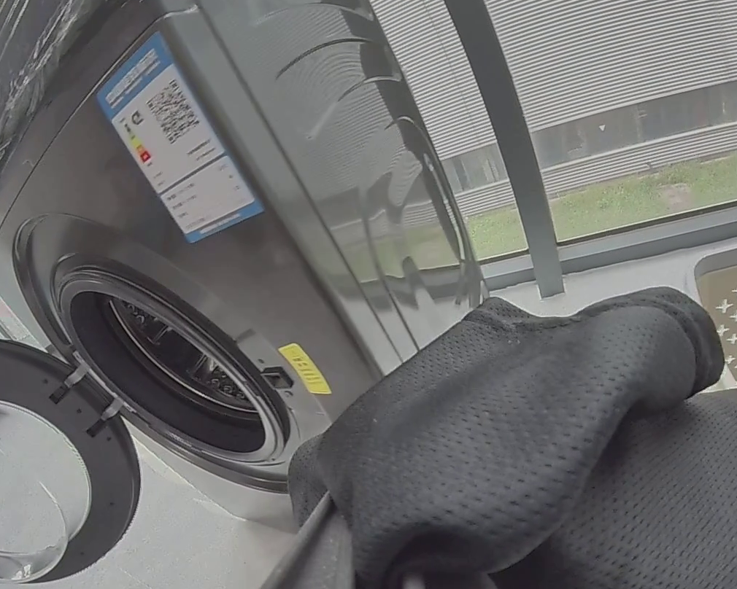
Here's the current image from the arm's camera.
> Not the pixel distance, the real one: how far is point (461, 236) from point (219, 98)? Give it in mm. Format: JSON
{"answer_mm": 422}
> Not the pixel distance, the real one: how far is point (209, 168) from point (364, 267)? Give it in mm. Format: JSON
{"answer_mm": 123}
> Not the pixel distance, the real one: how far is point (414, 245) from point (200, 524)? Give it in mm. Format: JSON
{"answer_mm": 870}
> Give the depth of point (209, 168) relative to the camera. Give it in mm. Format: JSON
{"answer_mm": 188}
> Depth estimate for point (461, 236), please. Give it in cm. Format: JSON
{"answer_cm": 53.6}
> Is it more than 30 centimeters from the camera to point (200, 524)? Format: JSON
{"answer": true}
